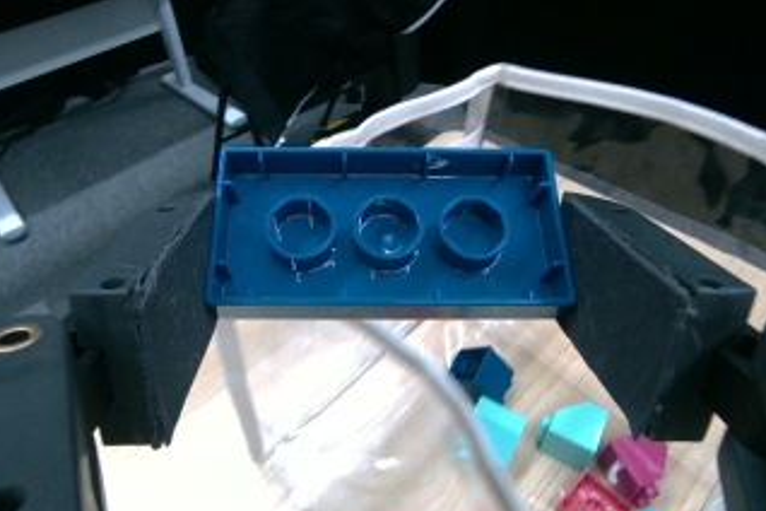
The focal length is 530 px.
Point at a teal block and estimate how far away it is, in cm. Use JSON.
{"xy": [572, 430], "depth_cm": 32.0}
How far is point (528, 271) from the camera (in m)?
0.101
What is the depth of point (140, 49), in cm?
210.6
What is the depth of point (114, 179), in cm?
169.4
